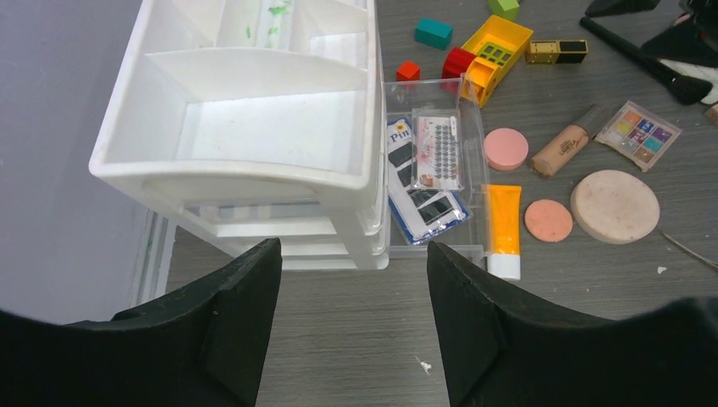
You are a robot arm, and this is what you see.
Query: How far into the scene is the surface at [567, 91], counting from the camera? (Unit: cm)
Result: Maybe 49.7 centimetres.
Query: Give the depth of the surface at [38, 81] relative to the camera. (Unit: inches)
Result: Roughly 15.8 inches from the viewpoint.
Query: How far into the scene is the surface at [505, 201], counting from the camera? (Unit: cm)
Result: The camera is 43.9 centimetres from the surface at [505, 201].
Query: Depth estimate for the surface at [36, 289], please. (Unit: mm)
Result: 386 millimetres or so.
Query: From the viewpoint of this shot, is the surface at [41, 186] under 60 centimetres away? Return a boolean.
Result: true
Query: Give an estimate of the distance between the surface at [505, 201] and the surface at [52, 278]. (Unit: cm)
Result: Roughly 52.7 centimetres in a straight line.
